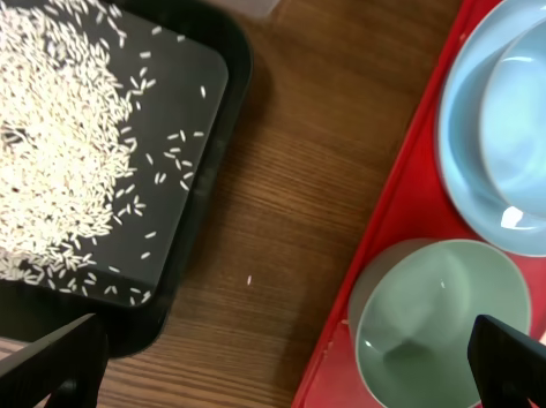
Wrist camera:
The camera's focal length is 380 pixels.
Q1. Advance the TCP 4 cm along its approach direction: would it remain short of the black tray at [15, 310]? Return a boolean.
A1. True

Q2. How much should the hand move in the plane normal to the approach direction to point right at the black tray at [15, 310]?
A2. Left by 14.8 cm; down by 6.9 cm.

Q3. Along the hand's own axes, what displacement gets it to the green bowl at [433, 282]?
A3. Right by 10.3 cm; down by 9.9 cm; forward by 14.6 cm.

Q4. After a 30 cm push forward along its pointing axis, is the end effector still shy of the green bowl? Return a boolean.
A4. False

